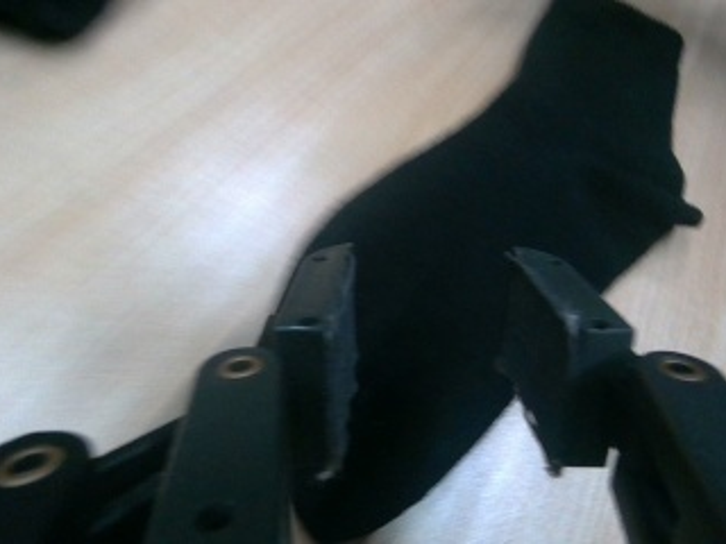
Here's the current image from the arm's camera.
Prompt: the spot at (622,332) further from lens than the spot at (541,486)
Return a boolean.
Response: false

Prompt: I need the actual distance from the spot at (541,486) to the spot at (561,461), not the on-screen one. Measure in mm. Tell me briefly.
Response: The spot at (541,486) and the spot at (561,461) are 53 mm apart.

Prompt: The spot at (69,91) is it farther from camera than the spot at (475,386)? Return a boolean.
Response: true

